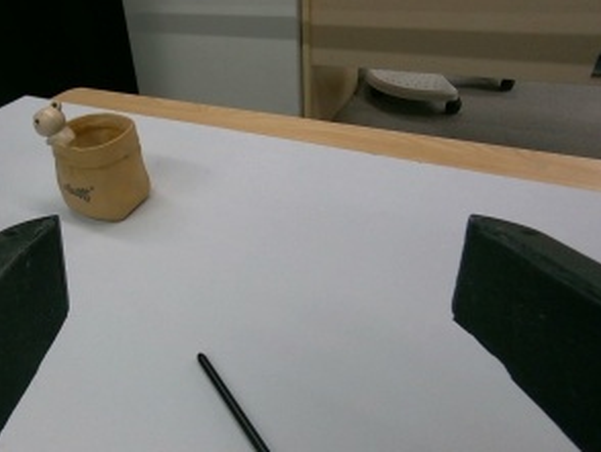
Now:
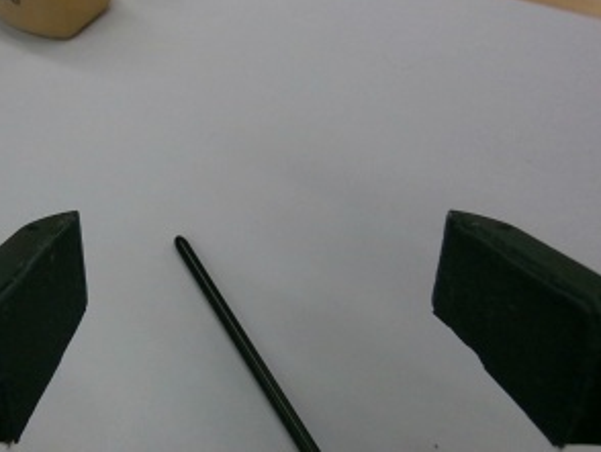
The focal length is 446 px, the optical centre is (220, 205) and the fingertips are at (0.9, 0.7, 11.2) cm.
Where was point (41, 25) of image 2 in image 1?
[103, 213]
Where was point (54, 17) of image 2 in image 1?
[112, 207]
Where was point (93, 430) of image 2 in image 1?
out of view
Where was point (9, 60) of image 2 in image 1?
[80, 238]
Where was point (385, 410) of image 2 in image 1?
out of view
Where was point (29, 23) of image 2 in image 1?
[95, 212]
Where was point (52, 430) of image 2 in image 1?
out of view
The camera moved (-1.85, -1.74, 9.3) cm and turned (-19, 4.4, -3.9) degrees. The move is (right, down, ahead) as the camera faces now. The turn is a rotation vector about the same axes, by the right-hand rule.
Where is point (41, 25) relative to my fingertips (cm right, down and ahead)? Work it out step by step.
Match in image 1: (103, 213)
Lens distortion: small, but the parallax is too slight for a reliable depth
Depth ≈ 27.2 cm
Right of the camera = (x - centre x) * depth / focal length = (41 - 220) * 27.2 / 446 = -10.9 cm
Down from the camera = (y - centre y) * depth / focal length = (25 - 205) * 27.2 / 446 = -11.0 cm
Offset = (right, down, depth) - fingertips = (-10.9, -11.0, 27.2) - (0.9, 0.7, 11.2) = (-11.8, -11.7, 16.0) cm
Between the fingers? no
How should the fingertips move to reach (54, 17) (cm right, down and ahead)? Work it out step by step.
Match in image 1: (112, 207)
Lens distortion: small, but the parallax is too slight for a reliable depth
Depth ≈ 26.8 cm
Right of the camera ≈ -10.1 cm
Down from the camera ≈ -11.4 cm
Offset = (right, down, depth) - fingertips = (-10.1, -11.4, 26.8) - (0.9, 0.7, 11.2) = (-11.0, -12.1, 15.6) cm
Between the fingers? no
